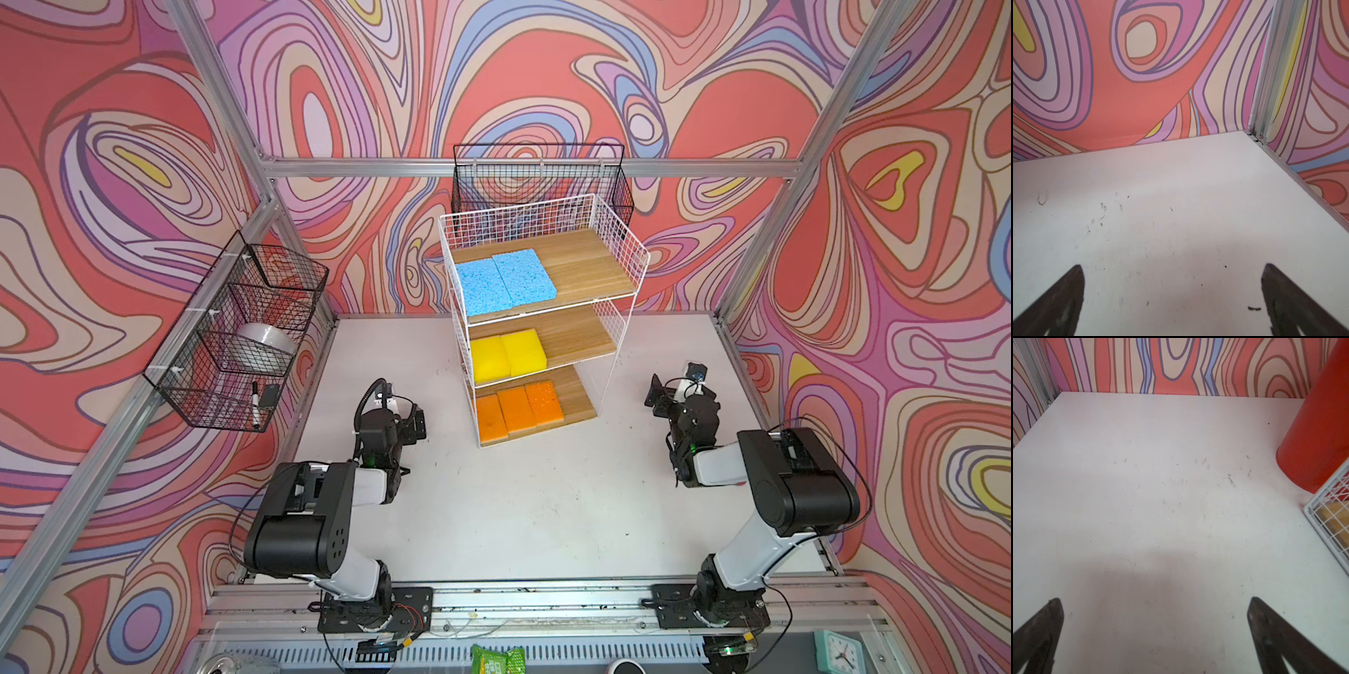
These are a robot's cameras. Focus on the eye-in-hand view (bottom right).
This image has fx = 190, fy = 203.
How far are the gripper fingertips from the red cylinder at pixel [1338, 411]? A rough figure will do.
About 216 mm.

